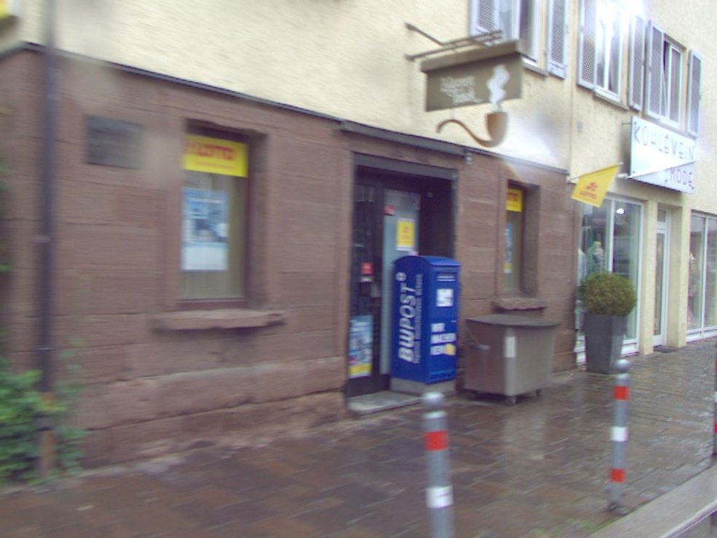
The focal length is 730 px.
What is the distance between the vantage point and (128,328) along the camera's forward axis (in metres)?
4.80

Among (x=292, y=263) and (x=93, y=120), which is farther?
(x=292, y=263)

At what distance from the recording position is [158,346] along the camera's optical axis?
4.99 m

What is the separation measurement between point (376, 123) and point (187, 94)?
7.43 ft

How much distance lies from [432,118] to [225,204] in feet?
8.94

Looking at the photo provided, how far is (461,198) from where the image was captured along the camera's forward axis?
808 centimetres

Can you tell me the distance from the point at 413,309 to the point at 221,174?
2.61 meters

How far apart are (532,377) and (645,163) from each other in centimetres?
524

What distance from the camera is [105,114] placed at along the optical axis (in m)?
4.58

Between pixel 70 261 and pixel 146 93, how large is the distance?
126cm

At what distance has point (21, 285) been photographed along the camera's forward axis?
13.6 ft

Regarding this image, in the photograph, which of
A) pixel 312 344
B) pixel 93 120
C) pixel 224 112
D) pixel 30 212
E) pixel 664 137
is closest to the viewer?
pixel 30 212

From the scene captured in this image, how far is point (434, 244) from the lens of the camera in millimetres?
8112

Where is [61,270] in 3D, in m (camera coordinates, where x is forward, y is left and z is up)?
(4.39, 1.88, -0.01)

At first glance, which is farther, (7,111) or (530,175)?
(530,175)

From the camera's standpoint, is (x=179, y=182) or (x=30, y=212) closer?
(x=30, y=212)

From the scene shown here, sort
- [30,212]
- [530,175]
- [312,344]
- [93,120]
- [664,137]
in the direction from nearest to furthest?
[30,212] < [93,120] < [312,344] < [530,175] < [664,137]

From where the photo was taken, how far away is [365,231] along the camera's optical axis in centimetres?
780

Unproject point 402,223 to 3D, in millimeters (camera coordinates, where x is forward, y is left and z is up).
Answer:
(7884, -448, 464)

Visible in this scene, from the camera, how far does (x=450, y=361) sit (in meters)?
7.72

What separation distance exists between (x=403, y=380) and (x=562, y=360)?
3.26 meters

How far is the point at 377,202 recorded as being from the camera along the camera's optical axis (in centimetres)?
747

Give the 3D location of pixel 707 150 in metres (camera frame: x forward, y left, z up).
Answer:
(14.75, -6.43, 2.13)
